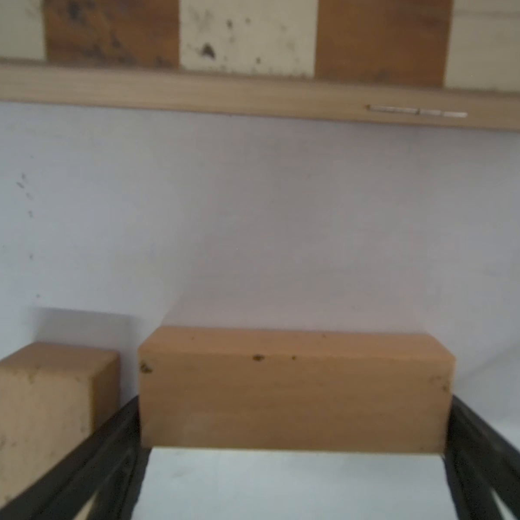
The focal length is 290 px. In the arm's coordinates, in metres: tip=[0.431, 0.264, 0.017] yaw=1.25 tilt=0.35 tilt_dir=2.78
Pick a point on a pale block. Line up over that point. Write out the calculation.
Pale block: at (293, 387)
Spot straight below the gripper: (294, 415)
Error right in the picture ≈ -0.001 m
Error up in the picture ≈ 0.018 m
Picture right, in the arm's axes = (cos(yaw), sin(yaw)) = (cos(1.25), sin(1.25)) = (0.315, 0.949)
Picture up, in the arm's axes = (-sin(yaw), cos(yaw)) = (-0.949, 0.315)
Move = error right × picture right + error up × picture up = -0.001 × (0.315, 0.949) + 0.018 × (-0.949, 0.315) = (-0.017, 0.005) m
Goal = tip + move = (0.431, 0.264) + (-0.017, 0.005) = (0.414, 0.269) m
Length of the move = √((-0.017)² + 0.005²) = 0.018 m
Lined up to begin with (within 0.02 m)? 0.018 < 0.02, so yes
